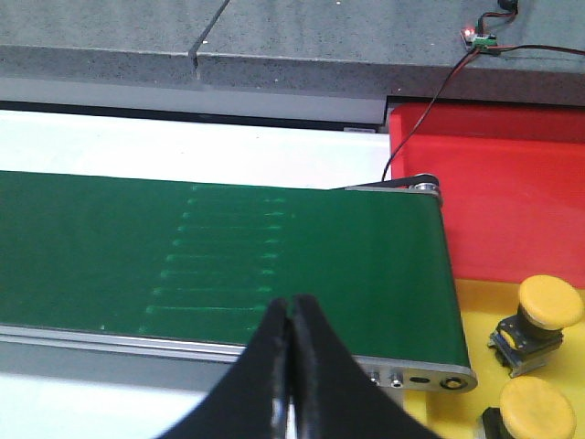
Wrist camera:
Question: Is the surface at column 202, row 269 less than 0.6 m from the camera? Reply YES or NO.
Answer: YES

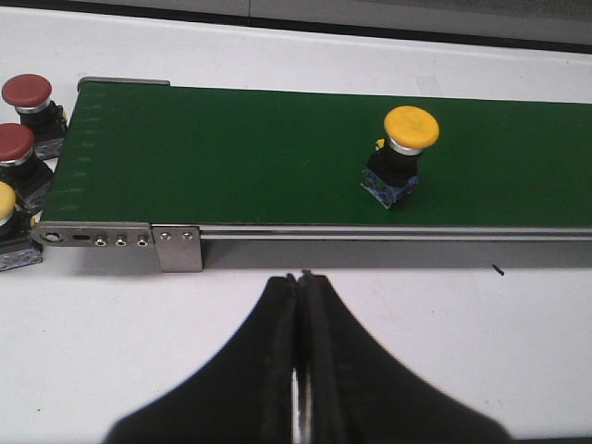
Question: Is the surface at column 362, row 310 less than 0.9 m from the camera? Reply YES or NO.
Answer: YES

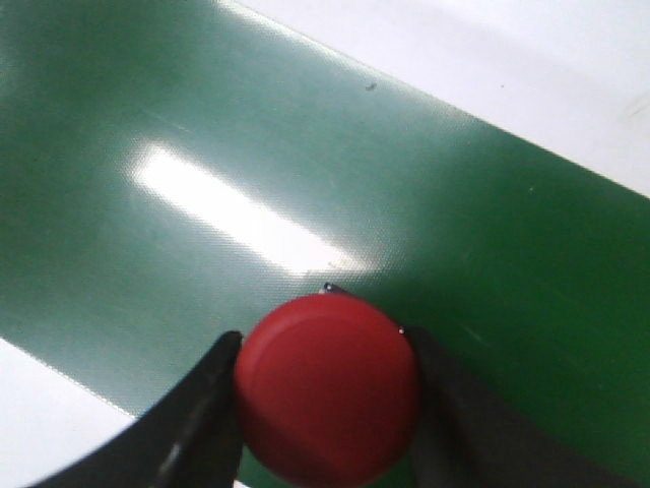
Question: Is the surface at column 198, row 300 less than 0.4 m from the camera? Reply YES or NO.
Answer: YES

